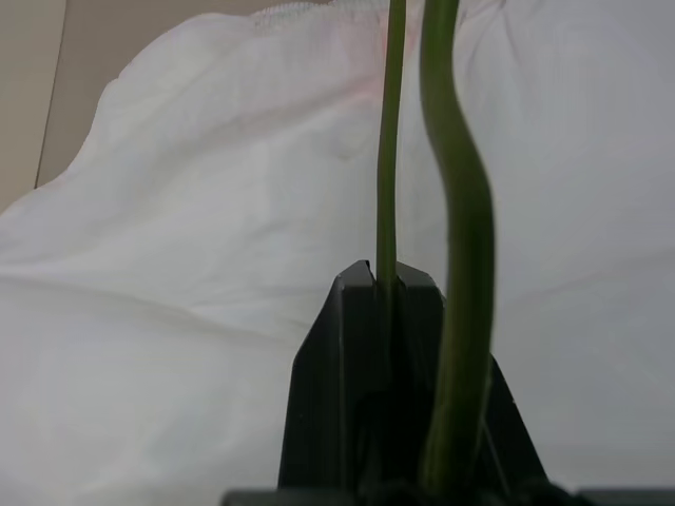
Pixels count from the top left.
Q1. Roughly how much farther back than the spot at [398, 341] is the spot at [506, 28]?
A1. It's 15.6 centimeters deeper.

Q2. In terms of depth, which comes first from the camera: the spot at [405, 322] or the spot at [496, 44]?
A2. Closer: the spot at [405, 322]

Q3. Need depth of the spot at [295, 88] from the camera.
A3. Roughly 23.1 centimeters.

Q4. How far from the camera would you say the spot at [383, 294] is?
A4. Roughly 7.6 centimeters from the viewpoint.

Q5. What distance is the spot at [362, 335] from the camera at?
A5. The camera is 6.6 centimeters from the spot at [362, 335].

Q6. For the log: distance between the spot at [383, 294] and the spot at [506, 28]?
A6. Close to 21.5 centimeters.

